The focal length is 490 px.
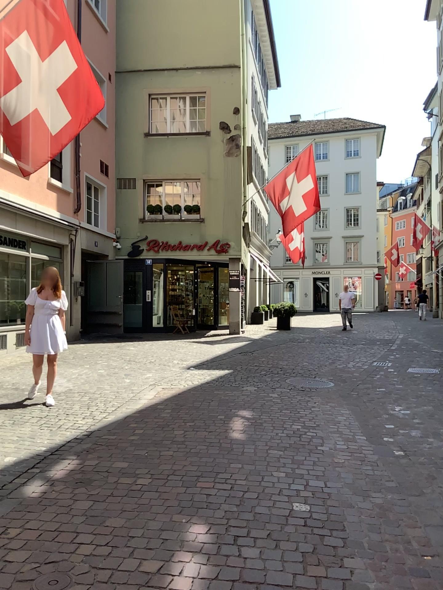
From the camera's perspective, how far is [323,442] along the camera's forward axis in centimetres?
437

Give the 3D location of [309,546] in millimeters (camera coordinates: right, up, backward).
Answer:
(465, -1358, -2635)

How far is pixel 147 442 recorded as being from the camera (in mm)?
4336

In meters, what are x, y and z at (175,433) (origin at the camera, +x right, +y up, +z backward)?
(-0.44, -1.31, -4.58)

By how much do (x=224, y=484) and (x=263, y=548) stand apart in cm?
89

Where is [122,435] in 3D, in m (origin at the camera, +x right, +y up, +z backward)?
(-0.92, -1.31, -4.53)

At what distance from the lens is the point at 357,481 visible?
3.56 m

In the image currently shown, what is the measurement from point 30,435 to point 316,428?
2688 mm

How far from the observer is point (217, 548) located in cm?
259

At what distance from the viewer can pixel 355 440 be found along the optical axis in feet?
14.6

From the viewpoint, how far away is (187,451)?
13.5 ft

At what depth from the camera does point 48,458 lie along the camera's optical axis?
3990mm

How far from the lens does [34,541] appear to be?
8.82ft

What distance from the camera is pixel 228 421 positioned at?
4906 mm

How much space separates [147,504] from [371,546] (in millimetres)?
1363
